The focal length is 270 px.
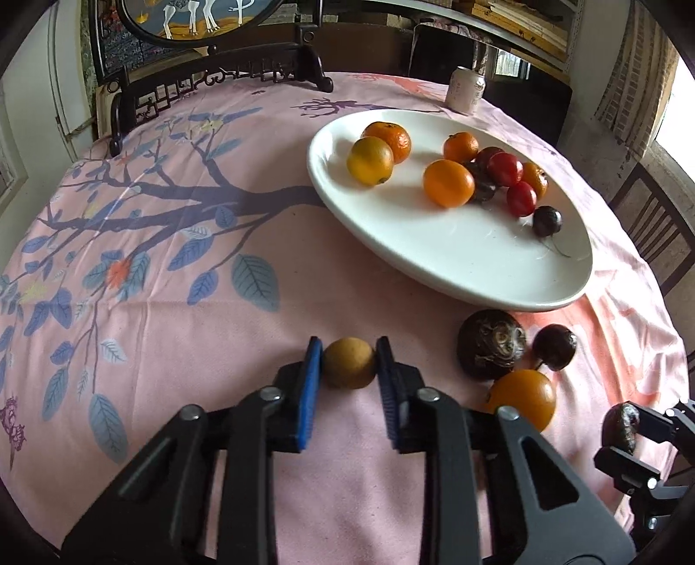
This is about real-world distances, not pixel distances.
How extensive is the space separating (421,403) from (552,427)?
0.12 meters

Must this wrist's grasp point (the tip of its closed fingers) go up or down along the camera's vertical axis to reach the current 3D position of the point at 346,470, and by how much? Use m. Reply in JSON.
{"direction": "down", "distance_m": 0.050}

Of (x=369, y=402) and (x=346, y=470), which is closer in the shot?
(x=346, y=470)

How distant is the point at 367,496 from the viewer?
8.7 cm

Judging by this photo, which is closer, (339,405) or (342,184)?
(339,405)

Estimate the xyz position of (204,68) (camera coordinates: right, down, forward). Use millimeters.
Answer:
(-238, -345, 296)

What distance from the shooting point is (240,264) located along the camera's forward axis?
154 millimetres

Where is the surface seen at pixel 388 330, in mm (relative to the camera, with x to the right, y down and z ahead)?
(22, 29, 138)

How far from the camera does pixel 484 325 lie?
12.2 cm

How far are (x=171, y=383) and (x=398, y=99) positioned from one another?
19.18 inches

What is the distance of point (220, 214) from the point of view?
0.18 metres

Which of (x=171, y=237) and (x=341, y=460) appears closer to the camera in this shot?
(x=341, y=460)

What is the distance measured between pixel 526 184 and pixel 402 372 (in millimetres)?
203

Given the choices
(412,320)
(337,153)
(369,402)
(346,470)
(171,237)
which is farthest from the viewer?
(337,153)

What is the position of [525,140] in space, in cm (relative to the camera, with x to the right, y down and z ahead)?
(31.7, -24.1, 35.1)

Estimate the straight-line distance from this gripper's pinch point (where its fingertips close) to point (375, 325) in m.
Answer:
0.02

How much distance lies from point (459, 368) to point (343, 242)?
0.10 m

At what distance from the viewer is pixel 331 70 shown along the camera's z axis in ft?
2.85

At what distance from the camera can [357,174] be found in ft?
0.61

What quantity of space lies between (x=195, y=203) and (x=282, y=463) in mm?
191

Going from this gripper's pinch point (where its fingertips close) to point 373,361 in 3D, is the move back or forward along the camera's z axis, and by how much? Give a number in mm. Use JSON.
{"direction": "back", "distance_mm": 18}

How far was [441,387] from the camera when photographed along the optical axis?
12.0 cm

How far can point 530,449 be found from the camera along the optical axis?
5.1 centimetres

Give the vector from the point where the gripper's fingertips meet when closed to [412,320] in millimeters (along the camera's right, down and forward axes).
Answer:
(36, -10, 12)

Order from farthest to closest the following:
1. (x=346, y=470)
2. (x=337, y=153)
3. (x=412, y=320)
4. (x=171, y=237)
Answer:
(x=337, y=153) → (x=171, y=237) → (x=412, y=320) → (x=346, y=470)

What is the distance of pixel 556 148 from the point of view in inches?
41.60
